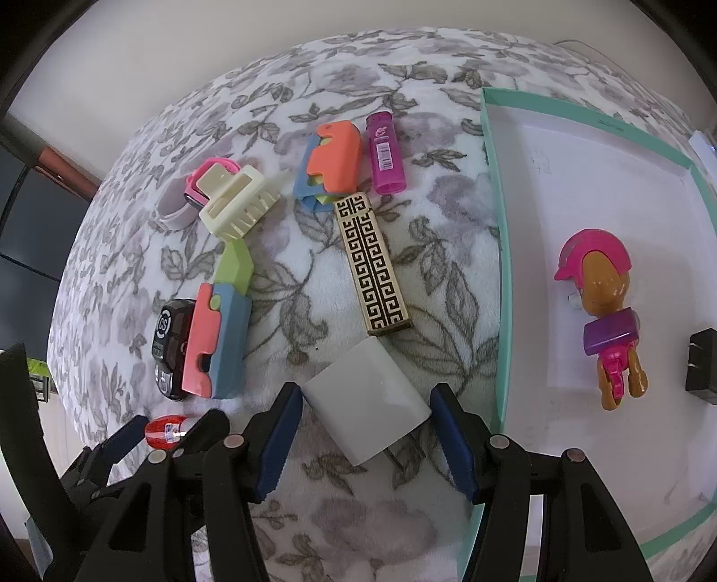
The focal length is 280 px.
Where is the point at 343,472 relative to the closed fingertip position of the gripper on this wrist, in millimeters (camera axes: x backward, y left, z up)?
(4, 11, -45)

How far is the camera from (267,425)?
0.09 m

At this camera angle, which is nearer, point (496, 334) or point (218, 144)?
point (496, 334)

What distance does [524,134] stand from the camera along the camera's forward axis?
14.1cm

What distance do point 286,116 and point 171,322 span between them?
0.21 metres

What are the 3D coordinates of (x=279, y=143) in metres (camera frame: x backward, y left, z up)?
(-0.199, 0.073, 0.150)

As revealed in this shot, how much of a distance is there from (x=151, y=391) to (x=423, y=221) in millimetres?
241

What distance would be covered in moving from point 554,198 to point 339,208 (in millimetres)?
132

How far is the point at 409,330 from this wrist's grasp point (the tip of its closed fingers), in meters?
0.04

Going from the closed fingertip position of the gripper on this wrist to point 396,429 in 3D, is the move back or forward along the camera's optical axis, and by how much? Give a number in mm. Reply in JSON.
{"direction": "back", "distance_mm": 20}

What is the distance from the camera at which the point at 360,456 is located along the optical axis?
111mm

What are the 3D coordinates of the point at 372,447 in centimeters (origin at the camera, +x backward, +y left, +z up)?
(-11.1, -0.4, -5.7)

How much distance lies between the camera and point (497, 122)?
14.7cm

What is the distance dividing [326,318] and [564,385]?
5.13 inches

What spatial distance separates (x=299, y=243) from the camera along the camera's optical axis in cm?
16.5

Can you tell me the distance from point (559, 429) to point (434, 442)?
0.07 metres

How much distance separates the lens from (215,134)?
0.24m

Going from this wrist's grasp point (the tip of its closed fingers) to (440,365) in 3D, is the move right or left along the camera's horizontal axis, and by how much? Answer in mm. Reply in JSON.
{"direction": "right", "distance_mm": 36}

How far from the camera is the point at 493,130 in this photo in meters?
0.15

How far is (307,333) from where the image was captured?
14.9 cm

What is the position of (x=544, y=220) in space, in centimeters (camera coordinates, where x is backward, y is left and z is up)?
(-12.6, -10.4, 5.5)

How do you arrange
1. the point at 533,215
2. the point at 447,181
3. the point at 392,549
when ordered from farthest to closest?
the point at 447,181
the point at 533,215
the point at 392,549

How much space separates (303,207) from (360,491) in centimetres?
17.6

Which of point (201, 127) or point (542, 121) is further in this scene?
point (201, 127)

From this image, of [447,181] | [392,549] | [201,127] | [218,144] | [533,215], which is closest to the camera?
[392,549]

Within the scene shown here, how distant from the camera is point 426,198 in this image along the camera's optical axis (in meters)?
0.15
